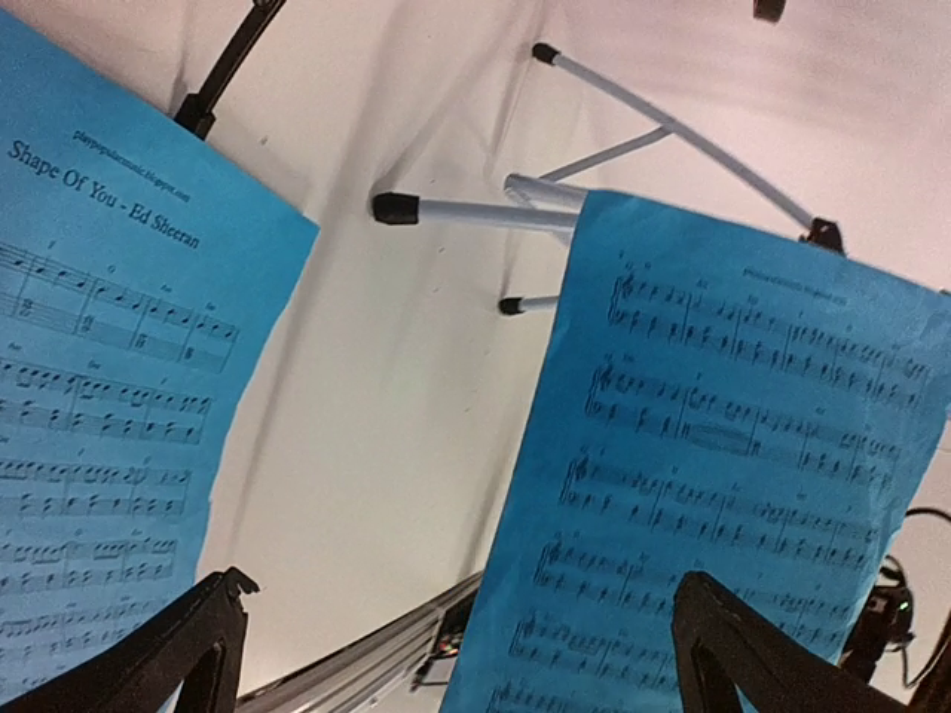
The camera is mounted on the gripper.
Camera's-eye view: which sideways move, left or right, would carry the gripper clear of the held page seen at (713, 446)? left
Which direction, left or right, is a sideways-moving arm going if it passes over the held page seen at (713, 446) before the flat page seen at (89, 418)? left
